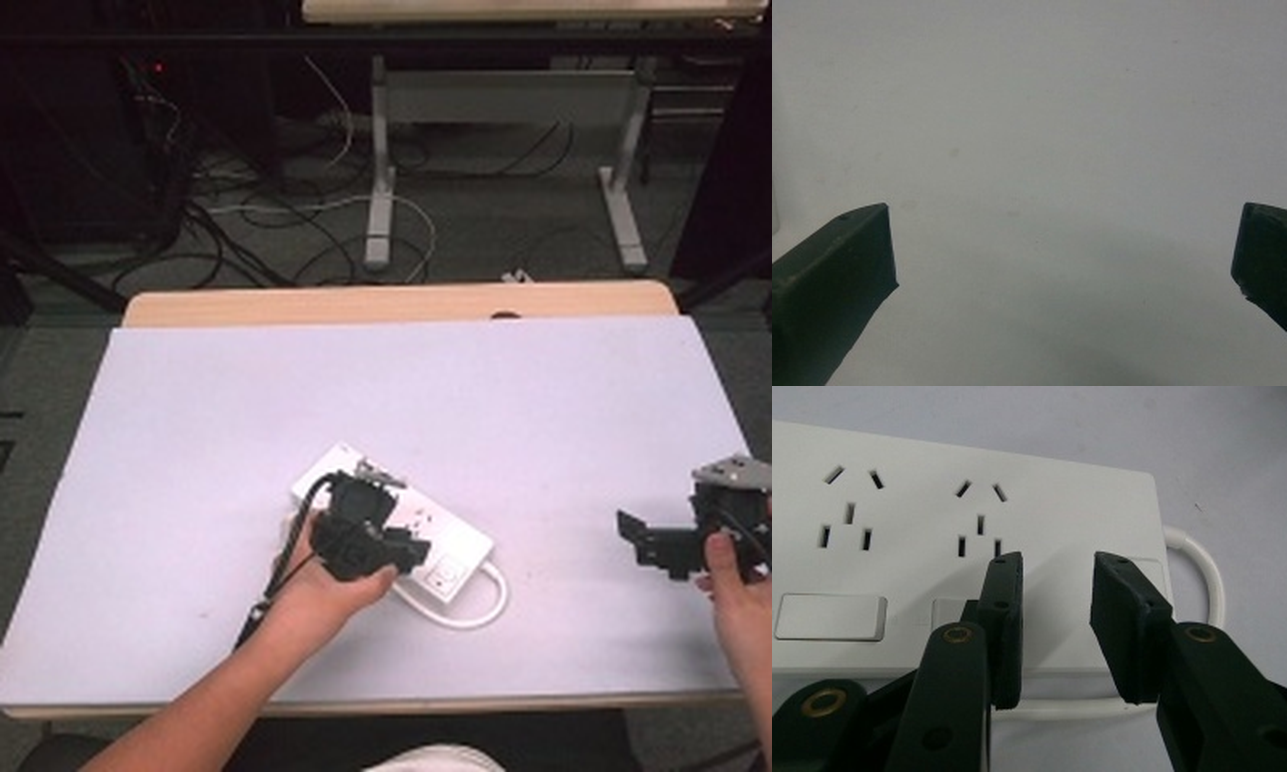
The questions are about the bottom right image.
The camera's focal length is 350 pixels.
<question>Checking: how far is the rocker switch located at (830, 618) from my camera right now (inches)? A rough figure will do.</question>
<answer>Its depth is about 4 inches.</answer>
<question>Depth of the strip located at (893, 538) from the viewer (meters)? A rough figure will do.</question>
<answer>0.12 meters from the camera.</answer>
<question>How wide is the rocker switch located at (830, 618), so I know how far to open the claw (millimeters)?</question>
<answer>It's about 13 millimeters across.</answer>
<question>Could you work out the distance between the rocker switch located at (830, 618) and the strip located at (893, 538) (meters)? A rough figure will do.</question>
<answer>About 0.03 meters, straight-line.</answer>
